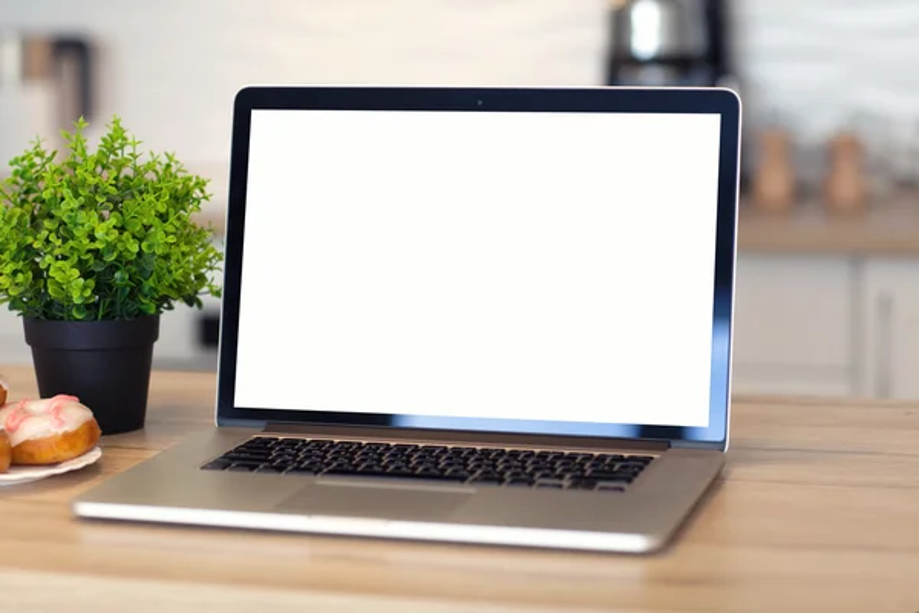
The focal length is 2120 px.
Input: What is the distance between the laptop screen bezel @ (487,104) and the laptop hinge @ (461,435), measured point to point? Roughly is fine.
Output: 0.2 m.
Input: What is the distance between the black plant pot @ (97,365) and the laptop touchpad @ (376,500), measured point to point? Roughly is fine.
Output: 0.3 m.
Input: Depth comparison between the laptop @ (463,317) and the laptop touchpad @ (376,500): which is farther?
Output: The laptop.
